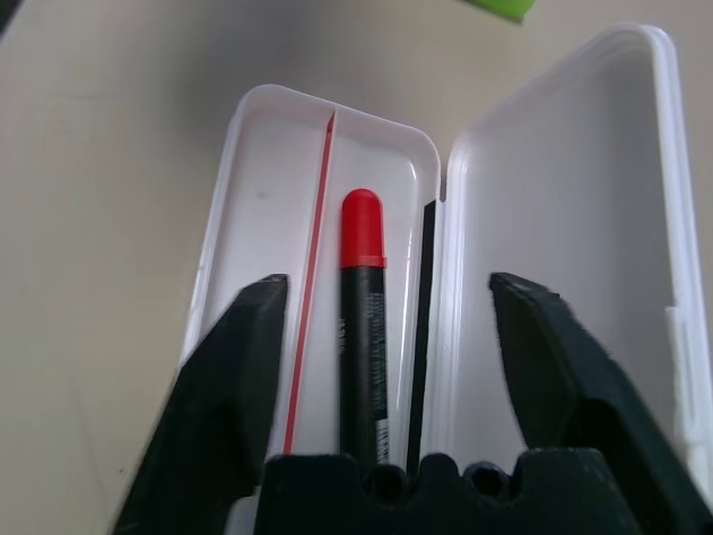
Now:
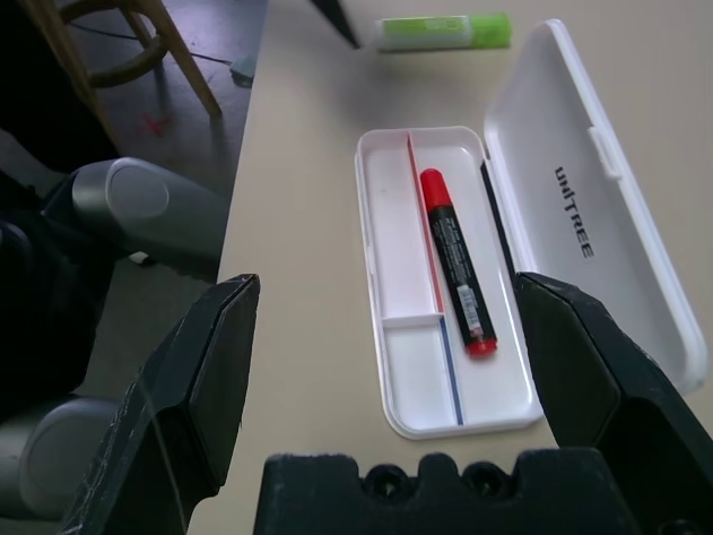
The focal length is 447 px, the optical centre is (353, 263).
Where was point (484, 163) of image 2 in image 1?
[433, 203]
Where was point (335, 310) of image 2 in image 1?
[97, 403]
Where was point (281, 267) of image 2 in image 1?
[16, 293]
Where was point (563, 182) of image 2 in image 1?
hidden
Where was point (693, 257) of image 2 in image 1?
hidden
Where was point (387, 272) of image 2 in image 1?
hidden
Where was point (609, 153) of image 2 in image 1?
[690, 366]
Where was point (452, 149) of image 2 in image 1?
[394, 159]
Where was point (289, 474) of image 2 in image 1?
on the gripper
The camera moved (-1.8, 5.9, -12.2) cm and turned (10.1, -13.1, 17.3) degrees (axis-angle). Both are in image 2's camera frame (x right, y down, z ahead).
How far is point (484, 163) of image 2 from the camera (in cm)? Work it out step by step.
In image 1: (433, 203)
Lens distortion: small
Corrected for the turn = (433, 203) rotated by (-10.1, 13.1, -17.3) degrees = (531, 242)
Disparity in y = 242 - 163 = 79 px
Pixels from centre = 242 - 263 = -21 px
Depth = (focal length * move down - pixels from centre * move ahead) / disparity = (447 * 5.9 - (-21) * (-12.2)) / 79 = (2637.3 - 256.2) / 79 = 2381.1 / 79 = 30.1 cm
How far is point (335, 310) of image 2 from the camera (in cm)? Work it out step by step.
In image 1: (97, 403)
Lens distortion: small
Corrected for the turn = (97, 403) rotated by (-10.1, 13.1, -17.3) degrees = (265, 534)
Disparity in y = 534 - 310 = 224 px
Pixels from centre = 534 - 263 = 271 px
Depth = (focal length * move down - pixels from centre * move ahead) / disparity = (447 * 5.9 - 271 * (-12.2)) / 224 = (2637.3 - (-3306.2)) / 224 = 5943.5 / 224 = 26.5 cm
